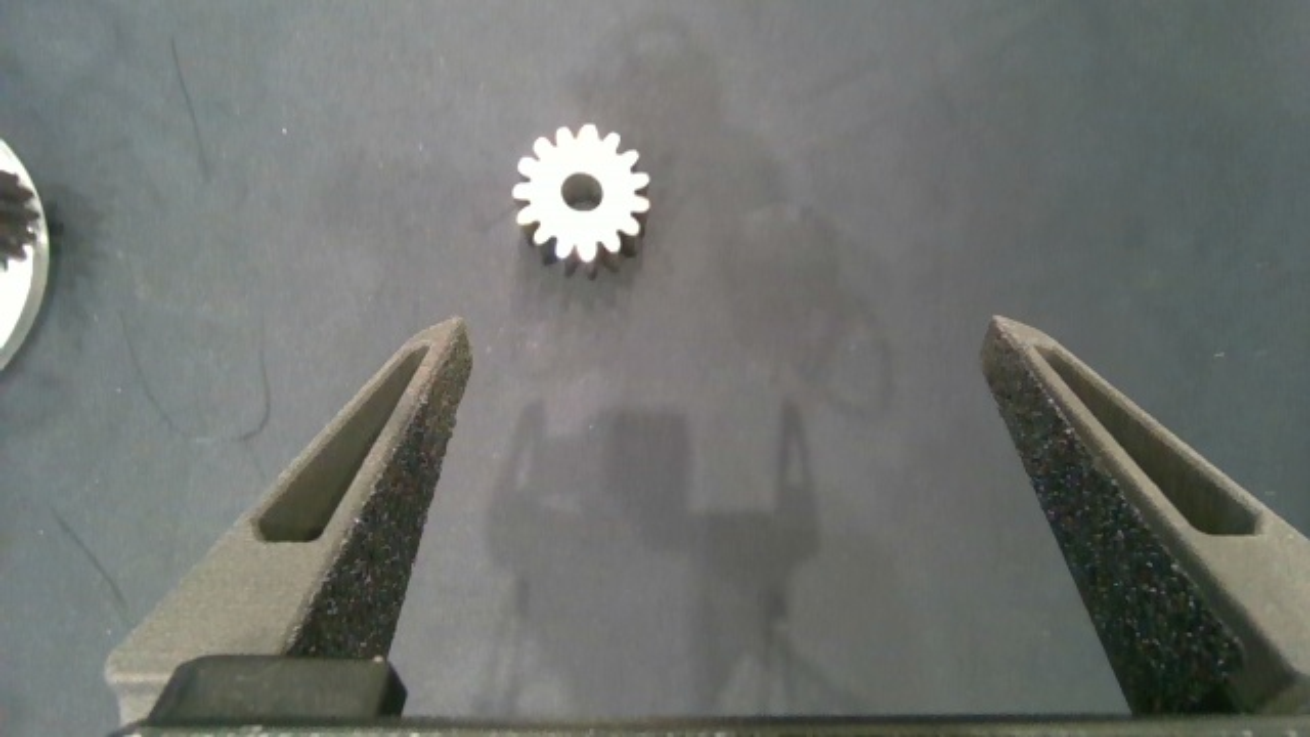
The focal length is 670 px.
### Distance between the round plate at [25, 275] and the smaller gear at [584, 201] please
20.8 centimetres

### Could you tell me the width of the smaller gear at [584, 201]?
4.8 centimetres

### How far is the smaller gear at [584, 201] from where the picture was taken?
27.0 centimetres

